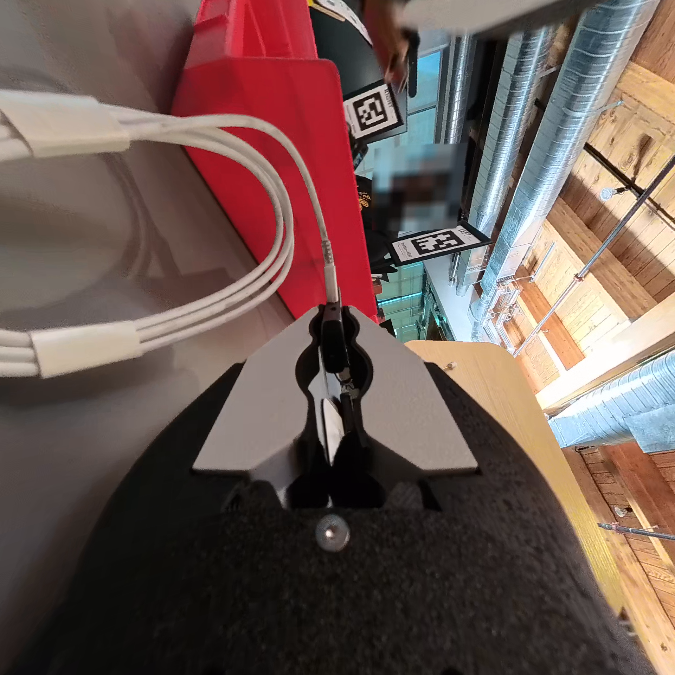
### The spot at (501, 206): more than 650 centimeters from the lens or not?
No.

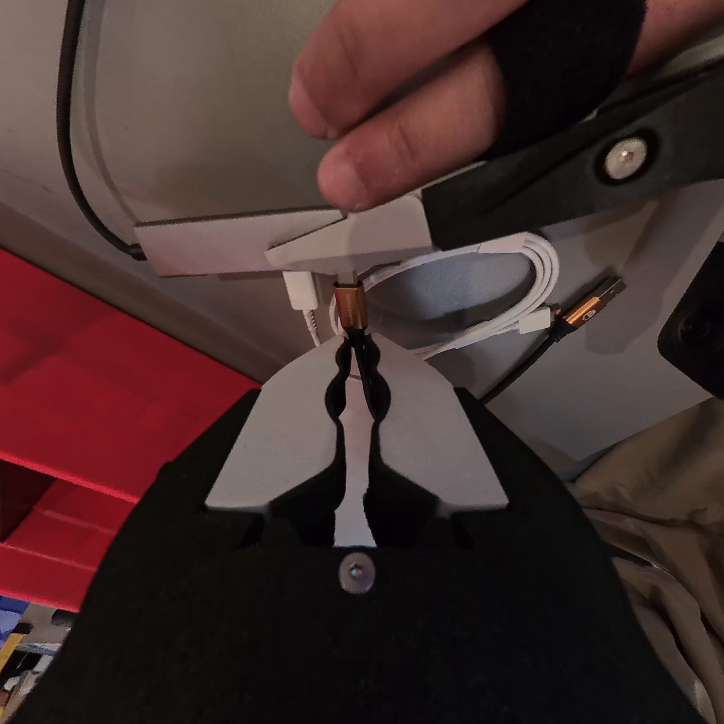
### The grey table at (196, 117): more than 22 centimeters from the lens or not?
No.

